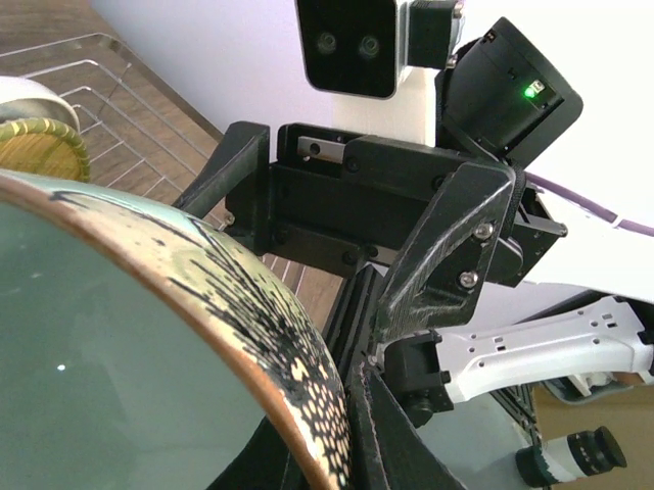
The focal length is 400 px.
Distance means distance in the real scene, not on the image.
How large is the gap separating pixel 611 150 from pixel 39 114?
0.693m

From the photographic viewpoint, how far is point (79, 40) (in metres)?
0.374

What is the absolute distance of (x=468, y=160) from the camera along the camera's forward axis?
6.27 inches

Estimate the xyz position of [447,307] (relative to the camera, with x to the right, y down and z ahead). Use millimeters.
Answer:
(45, 23, 154)

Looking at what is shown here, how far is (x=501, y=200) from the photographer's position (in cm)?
14.8

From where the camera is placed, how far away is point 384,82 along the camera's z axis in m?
0.162

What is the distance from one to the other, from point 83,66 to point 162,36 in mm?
185

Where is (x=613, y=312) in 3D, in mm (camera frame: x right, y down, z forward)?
(279, 64, 391)

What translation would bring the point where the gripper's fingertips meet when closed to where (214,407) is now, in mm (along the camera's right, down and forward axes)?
(-36, 13, 25)

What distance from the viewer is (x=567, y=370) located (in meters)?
0.394

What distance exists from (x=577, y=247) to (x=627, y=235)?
0.045m

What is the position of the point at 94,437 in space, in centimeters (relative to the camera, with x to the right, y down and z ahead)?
(-7.2, 5.8, 12.1)

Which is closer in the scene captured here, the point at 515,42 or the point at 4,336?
the point at 4,336

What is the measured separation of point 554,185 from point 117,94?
0.541m

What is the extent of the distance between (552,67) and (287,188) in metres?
0.150

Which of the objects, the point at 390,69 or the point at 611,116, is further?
the point at 611,116

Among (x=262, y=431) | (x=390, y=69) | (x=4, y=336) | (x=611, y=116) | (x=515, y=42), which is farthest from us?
(x=611, y=116)

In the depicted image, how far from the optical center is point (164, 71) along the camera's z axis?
27.06 inches

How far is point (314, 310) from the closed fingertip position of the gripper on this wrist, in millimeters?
502

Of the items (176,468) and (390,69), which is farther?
(390,69)

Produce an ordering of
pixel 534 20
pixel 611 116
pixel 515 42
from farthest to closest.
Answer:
1. pixel 611 116
2. pixel 534 20
3. pixel 515 42

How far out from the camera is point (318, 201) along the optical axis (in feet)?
0.658

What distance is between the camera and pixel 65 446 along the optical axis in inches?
4.60

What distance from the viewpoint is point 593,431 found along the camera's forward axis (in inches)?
28.48

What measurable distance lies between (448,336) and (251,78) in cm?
50.7

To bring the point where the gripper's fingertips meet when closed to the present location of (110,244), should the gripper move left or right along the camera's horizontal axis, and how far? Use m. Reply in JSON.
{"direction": "left", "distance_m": 0.028}

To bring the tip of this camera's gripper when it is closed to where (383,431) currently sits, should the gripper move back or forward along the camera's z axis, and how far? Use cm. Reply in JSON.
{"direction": "back", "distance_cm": 3.2}
